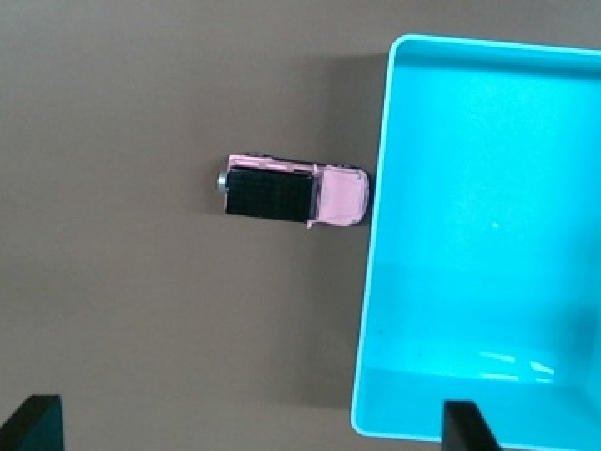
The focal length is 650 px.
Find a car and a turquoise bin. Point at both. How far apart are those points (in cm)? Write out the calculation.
Car: at (261, 186), depth ~ 54.1 cm
Turquoise bin: at (540, 166), depth ~ 55.2 cm
Gap across the image ~ 23.8 cm
Depth gap = 55.2 - 54.1 = 1.1 cm
Straight-line distance = sqrt(gap across the image**2 + depth gap**2) = sqrt(23.8**2 + 1.1**2) = 23.8 cm
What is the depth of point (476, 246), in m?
0.567
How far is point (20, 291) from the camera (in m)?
0.589
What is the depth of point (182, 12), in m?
0.543
